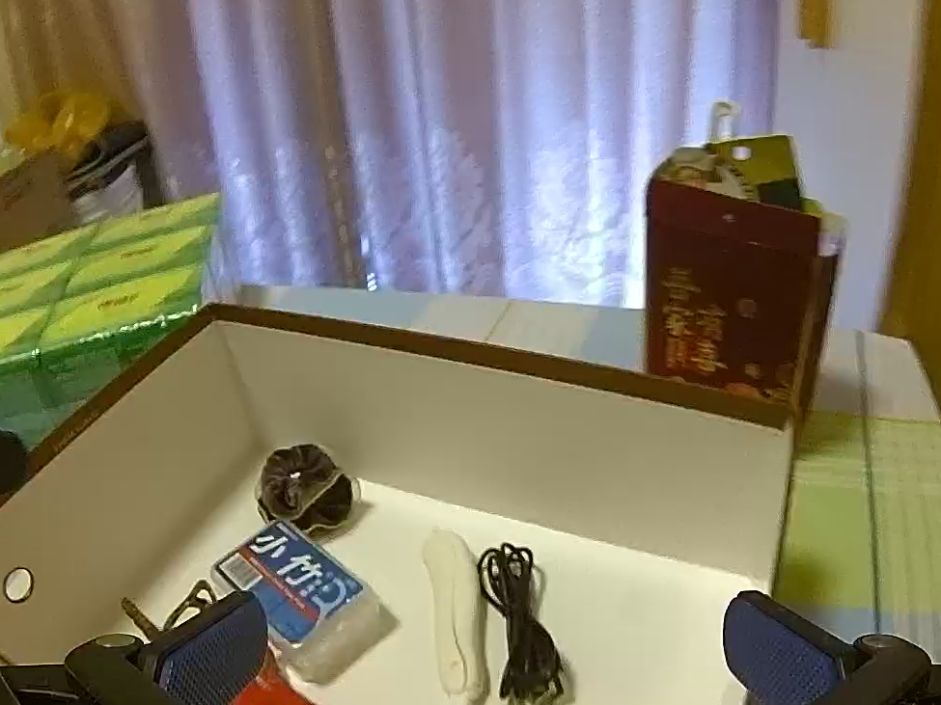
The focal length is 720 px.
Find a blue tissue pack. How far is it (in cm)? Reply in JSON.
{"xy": [304, 598], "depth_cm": 34.3}
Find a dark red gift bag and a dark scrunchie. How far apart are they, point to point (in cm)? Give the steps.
Dark red gift bag: pixel (735, 295), depth ~ 38.3 cm
Dark scrunchie: pixel (304, 483), depth ~ 40.3 cm
Difference in the image plane ~ 26.6 cm
Depth difference = 40.3 - 38.3 = 2.0 cm
Straight-line distance = sqrt(difference in the image plane**2 + depth difference**2) = sqrt(26.6**2 + 2.0**2) = 26.7 cm
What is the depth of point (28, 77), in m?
1.464
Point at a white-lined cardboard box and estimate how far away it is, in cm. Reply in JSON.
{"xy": [492, 392], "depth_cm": 36.2}
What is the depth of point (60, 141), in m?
1.265
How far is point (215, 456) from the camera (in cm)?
44.5
